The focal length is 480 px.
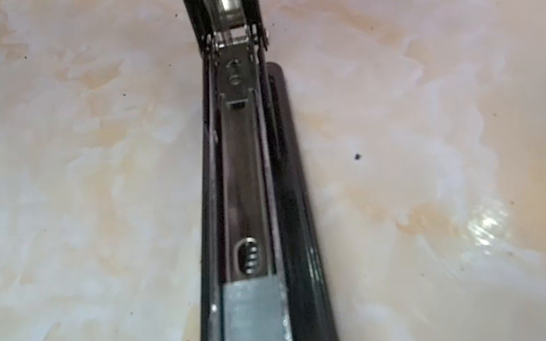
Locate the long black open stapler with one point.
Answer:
(241, 178)

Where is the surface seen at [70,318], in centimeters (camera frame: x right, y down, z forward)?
(-6.2, 4.2, 14.3)

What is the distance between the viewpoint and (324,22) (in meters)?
0.206

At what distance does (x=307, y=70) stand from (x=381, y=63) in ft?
0.094

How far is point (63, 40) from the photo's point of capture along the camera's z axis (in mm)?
234

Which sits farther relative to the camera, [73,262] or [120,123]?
[120,123]

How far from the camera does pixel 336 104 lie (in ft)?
0.577

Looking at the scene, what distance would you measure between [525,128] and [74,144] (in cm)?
16.4

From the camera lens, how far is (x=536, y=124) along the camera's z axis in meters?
0.156

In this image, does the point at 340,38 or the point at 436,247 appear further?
the point at 340,38

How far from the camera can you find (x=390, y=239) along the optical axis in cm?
14.0

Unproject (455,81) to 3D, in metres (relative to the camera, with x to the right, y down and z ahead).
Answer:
(0.065, -0.030, 0.172)

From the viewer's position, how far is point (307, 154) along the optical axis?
0.537ft

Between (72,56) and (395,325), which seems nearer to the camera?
(395,325)

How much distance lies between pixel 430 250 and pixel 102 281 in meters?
0.099

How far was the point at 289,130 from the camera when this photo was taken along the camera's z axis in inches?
6.58

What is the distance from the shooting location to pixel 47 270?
15.5 cm

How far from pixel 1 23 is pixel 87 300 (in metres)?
0.186
